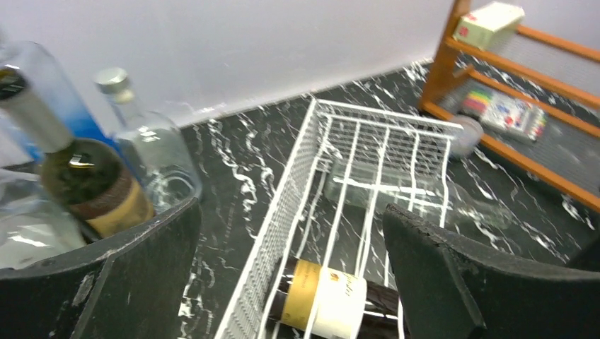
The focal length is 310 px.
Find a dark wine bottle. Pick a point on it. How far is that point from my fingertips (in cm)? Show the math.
Where the fingertips would meet: pixel (289, 208), depth ~ 14.9 cm
Dark wine bottle: pixel (356, 303), depth ~ 31.9 cm
Forward = object depth - fingertip depth = 31.9 - 14.9 = 17.0 cm
Right of the fingertips ~ 6.8 cm
Down from the fingertips ~ 11.9 cm
Total distance = sqrt(forward**2 + right**2 + down**2) = sqrt(17.0**2 + 6.8**2 + 11.9**2) = 21.8 cm
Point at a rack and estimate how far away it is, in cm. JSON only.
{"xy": [444, 79], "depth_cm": 59.8}
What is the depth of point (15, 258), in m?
0.244
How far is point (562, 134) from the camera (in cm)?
57.1
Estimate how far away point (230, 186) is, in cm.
52.1
